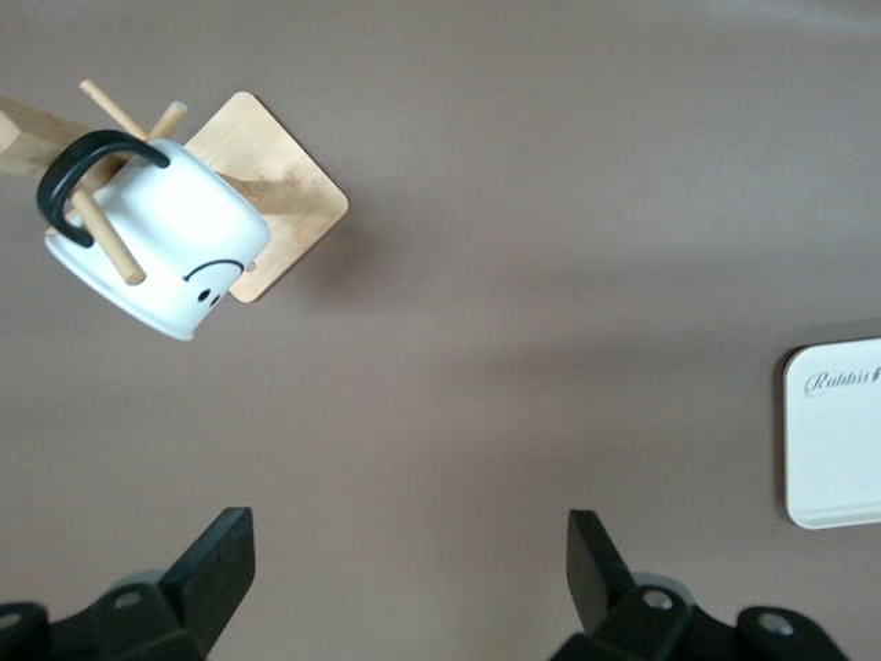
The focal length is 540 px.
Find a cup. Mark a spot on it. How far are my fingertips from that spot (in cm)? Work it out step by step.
Where the fingertips would meet: at (411, 538), depth ≈ 16.4 cm
Cup: at (194, 234), depth ≈ 29.3 cm
Forward = object depth - fingertip depth = 29.3 - 16.4 = 12.9 cm
Right of the fingertips ≈ -12.8 cm
Down from the fingertips ≈ -11.8 cm
Distance = √(forward² + right² + down²) = √(12.9² + (-12.8)² + (-11.8)²) = 21.7 cm
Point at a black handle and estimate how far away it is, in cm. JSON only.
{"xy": [87, 150], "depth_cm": 25.6}
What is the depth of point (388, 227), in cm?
57.4
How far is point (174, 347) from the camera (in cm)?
59.1
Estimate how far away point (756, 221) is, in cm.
57.9
